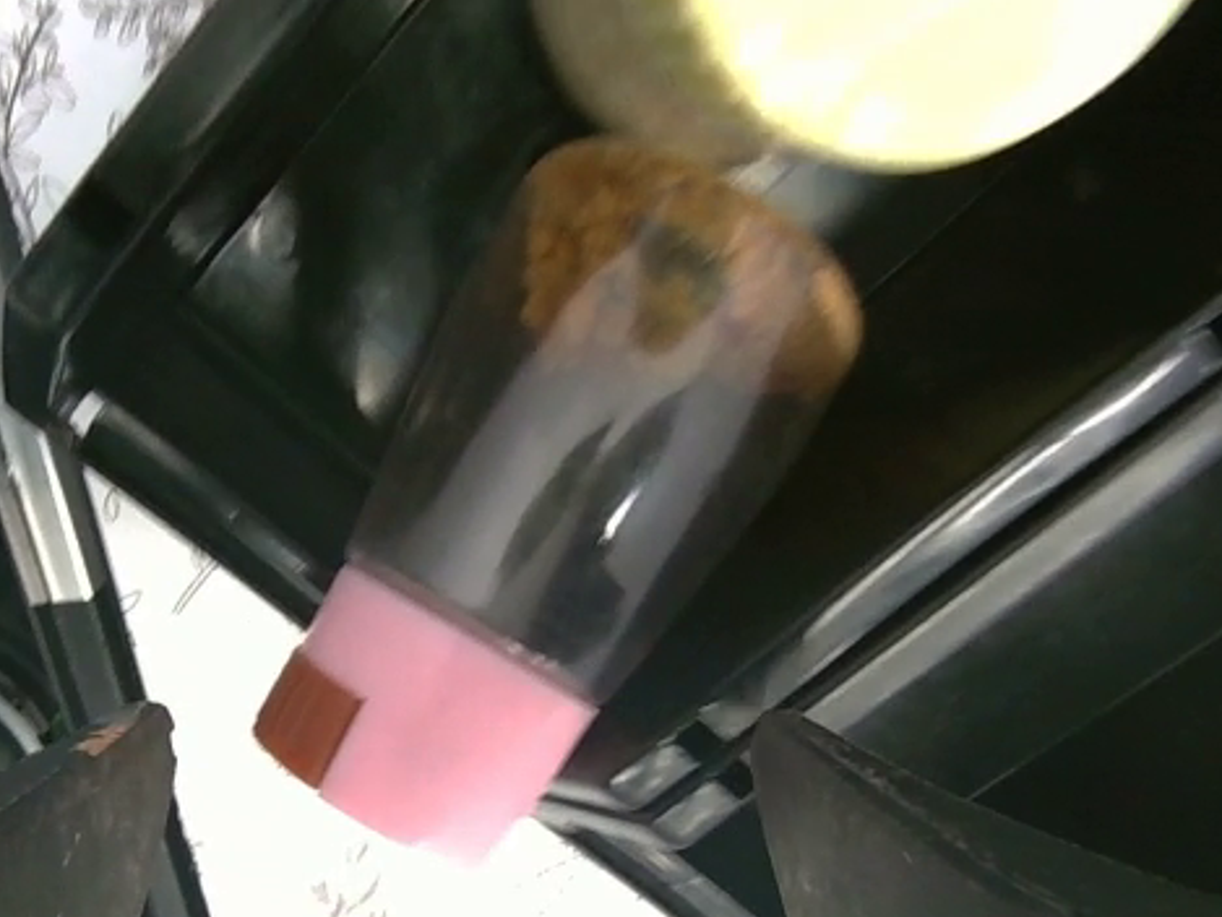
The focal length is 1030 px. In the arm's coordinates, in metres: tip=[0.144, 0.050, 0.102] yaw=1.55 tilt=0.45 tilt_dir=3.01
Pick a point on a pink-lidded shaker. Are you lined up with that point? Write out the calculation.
Pink-lidded shaker: at (556, 564)
Spot straight below the gripper: (459, 730)
Offset right in the image ≈ 0.015 m
Offset up in the image ≈ 0.022 m
Image right, in the arm's axes = (cos(yaw), sin(yaw)) = (cos(1.55), sin(1.55)) = (0.021, 1.000)
Image up, in the arm's axes = (-sin(yaw), cos(yaw)) = (-1.000, 0.021)
Move = offset right × image right + offset up × image up = 0.015 × (0.021, 1.000) + 0.022 × (-1.000, 0.021) = (-0.022, 0.015) m
New position = tip + move = (0.144, 0.050) + (-0.022, 0.015) = (0.122, 0.065) m
Length of the move = √((-0.022)² + 0.015²) = 0.027 m
Lined up (within 0.02 m)? 0.027 ≥ 0.02, so no
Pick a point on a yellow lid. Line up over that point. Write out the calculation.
Yellow lid: at (868, 56)
Spot straight below the gripper: (459, 730)
Offset right in the image ≈ 0.034 m
Offset up in the image ≈ 0.086 m
Image right, in the arm's axes = (cos(yaw), sin(yaw)) = (cos(1.55), sin(1.55)) = (0.021, 1.000)
Image up, in the arm's axes = (-sin(yaw), cos(yaw)) = (-1.000, 0.021)
Move = offset right × image right + offset up × image up = 0.034 × (0.021, 1.000) + 0.086 × (-1.000, 0.021) = (-0.085, 0.036) m
New position = tip + move = (0.144, 0.050) + (-0.085, 0.036) = (0.059, 0.086) m
Length of the move = √((-0.085)² + 0.036²) = 0.092 m
Lined up to begin with (within 0.02 m)? 0.092 ≥ 0.02, so no
